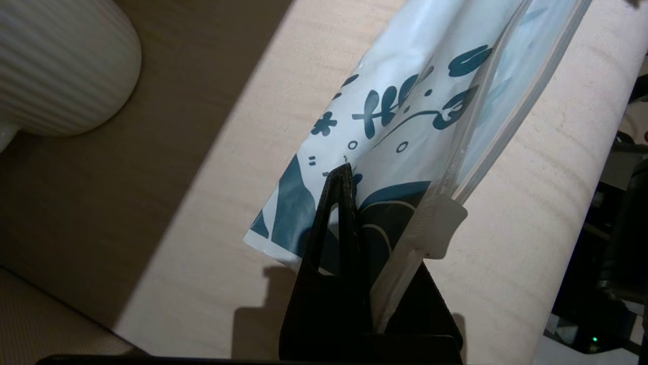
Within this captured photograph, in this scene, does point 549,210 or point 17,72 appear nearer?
point 17,72

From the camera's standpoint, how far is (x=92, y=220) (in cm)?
18.4

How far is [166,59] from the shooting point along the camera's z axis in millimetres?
199

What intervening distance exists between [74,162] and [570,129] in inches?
11.02

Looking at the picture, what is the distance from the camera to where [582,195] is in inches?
6.85

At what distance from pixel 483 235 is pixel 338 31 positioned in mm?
141

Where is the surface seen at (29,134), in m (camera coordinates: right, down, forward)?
(-0.175, -0.032, 0.195)

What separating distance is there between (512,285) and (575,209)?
54 millimetres

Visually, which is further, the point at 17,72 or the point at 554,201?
the point at 554,201

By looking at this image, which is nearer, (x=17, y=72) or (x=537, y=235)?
(x=17, y=72)

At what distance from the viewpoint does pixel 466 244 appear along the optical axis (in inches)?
6.64

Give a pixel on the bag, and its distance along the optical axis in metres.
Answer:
(394, 101), 0.142 metres

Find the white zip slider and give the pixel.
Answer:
(440,222)

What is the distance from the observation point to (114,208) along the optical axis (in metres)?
0.184

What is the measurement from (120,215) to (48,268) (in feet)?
0.157

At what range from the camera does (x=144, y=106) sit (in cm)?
19.4

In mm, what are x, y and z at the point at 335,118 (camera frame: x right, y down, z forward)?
(6, -30, 143)

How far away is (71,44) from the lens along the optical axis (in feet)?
0.491

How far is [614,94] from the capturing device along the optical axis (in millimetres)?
181
